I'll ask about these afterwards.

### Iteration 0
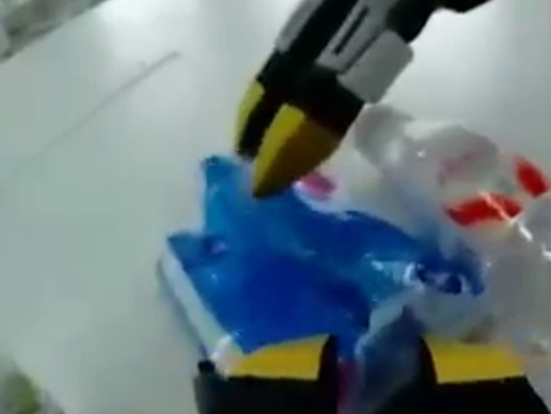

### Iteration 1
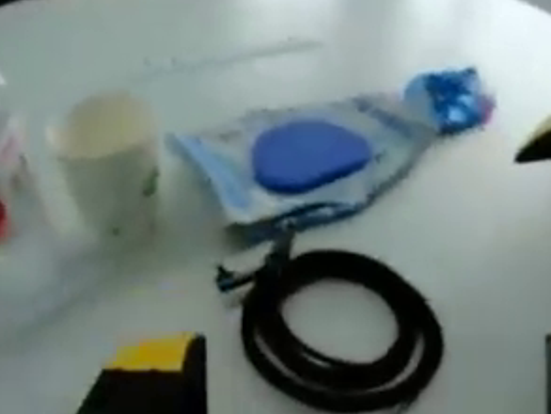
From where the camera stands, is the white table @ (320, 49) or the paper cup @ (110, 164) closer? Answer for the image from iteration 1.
Of the two, the white table @ (320, 49) and the paper cup @ (110, 164), the one nearest the camera is the paper cup.

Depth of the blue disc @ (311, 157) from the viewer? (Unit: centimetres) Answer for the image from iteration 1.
The blue disc @ (311, 157) sits 32 centimetres from the camera.

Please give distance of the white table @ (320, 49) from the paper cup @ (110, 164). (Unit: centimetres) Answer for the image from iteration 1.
In the real scene, the white table @ (320, 49) and the paper cup @ (110, 164) are separated by 43 centimetres, point to point.

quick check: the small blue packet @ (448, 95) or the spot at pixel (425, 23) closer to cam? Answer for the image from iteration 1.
Measured from the camera, the closer of the small blue packet @ (448, 95) and the spot at pixel (425, 23) is the small blue packet @ (448, 95).

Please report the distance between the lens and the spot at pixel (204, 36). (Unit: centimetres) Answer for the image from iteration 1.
The depth at the spot at pixel (204, 36) is 55 centimetres.

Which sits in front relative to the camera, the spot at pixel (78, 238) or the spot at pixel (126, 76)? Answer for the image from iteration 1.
In the comparison between the spot at pixel (78, 238) and the spot at pixel (126, 76), the closer to the camera is the spot at pixel (78, 238).

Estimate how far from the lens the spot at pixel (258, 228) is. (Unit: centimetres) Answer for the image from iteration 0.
The spot at pixel (258, 228) is at a depth of 18 centimetres.

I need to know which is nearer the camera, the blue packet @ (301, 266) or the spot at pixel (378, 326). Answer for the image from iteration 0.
Out of the blue packet @ (301, 266) and the spot at pixel (378, 326), closest to the camera is the spot at pixel (378, 326).

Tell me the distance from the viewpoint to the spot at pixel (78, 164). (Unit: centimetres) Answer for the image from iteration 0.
By my estimate, the spot at pixel (78, 164) is 31 centimetres from the camera.

